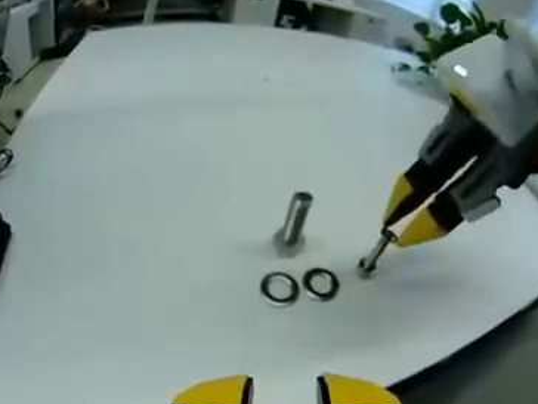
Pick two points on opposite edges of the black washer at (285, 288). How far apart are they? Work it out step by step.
Real size ≈ 3.6 cm
Edge pixels: (260, 288), (299, 288)
Size in the image = 299 - 260 = 39 px
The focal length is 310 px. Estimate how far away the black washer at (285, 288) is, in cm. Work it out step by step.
Depth = focal length × real size / size in the image = 310 × 3.6 / 39 = 28.6 cm
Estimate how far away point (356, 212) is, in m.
0.381
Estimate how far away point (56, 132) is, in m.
0.390
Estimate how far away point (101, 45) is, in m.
0.692
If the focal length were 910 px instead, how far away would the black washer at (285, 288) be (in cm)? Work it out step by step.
Depth = focal length × real size / size in the image = 910 × 3.6 / 39 = 84.0 cm
